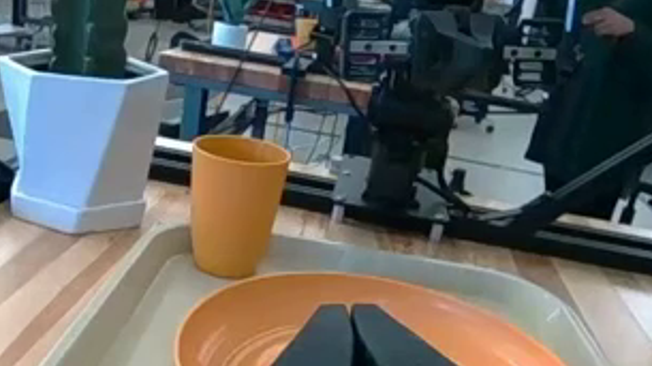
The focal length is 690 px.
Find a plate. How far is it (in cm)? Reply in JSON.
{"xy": [240, 326], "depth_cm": 46.1}
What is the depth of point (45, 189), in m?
0.59
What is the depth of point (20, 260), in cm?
54.7
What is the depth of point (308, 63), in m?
1.69
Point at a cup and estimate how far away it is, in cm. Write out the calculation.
Pixel: (240, 165)
Edge pixels: (194, 204), (277, 209)
Span in pixels = sqrt((277 - 194)^2 + (209 - 204)^2) = 83 px
Physical span ≈ 6.7 cm
Depth = focal length * physical span / span in pixels = 690 * 6.7 / 83 = 55.7 cm
